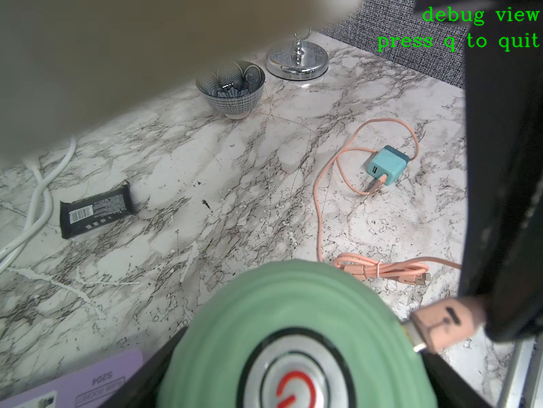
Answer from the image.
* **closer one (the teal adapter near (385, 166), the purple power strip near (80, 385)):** the purple power strip
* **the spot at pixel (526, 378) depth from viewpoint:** 18 cm
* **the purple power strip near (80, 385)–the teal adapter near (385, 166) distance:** 37 cm
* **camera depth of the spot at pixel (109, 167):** 36 cm
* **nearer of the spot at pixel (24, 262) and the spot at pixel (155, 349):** the spot at pixel (155, 349)
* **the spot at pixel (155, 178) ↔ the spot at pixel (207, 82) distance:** 18 cm
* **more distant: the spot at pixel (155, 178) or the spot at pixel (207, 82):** the spot at pixel (207, 82)
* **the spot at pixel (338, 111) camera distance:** 42 cm
